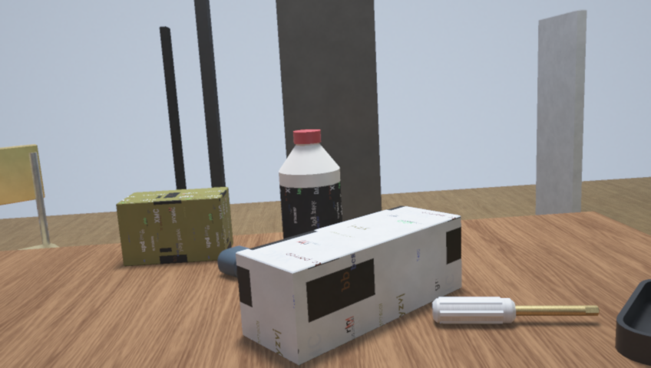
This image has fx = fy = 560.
Straight-line distance, the screwdriver at 497,310 to the box at 174,226? Report lengths in inches. Tell me briefly.
Answer:
14.2 inches
Straight-line distance, point 468,309 to the bottle at 309,186? Report lengths in inches. Tell me briefly.
Answer:
8.8 inches
Straight-line distance, point 208,330 to point 222,179? Report lengths in inches. Tell me briefly.
Answer:
52.5 inches
Straight-line distance, point 192,261 to point 279,312? Report lengths in inches. Tell me briefly.
Answer:
10.4 inches
Straight-line distance, point 295,346 to point 495,273? Report lengths in inches. Tell me briefly.
Answer:
9.7 inches
